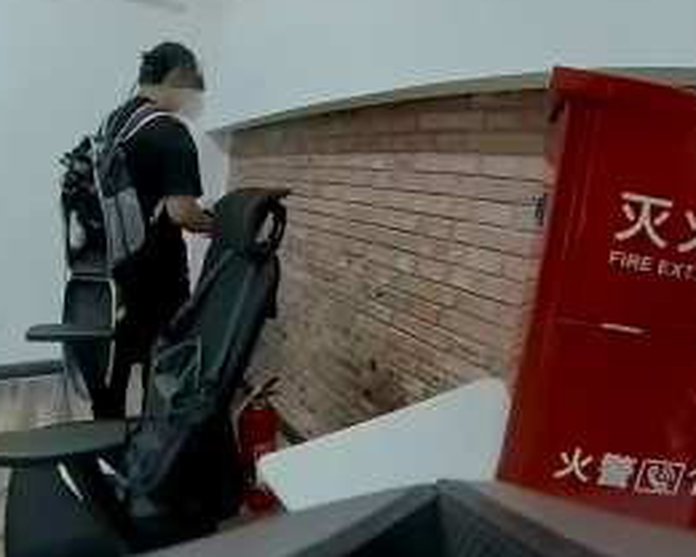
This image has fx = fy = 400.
Prompt: What's the z-distance of pixel (212, 389) from the camera in inches? Number only.
Response: 32.0

Prompt: What's the z-distance of pixel (595, 370) from the camera in inches? Number only.
Response: 12.4

Prompt: What's the z-distance of pixel (397, 427) from the camera in inches? Number only.
Response: 27.5

Prompt: What's the z-distance of pixel (477, 148) from the camera in inches? Number only.
Response: 37.5

Prompt: What's the z-distance of pixel (188, 510) from the camera in inches? Number only.
Response: 31.7

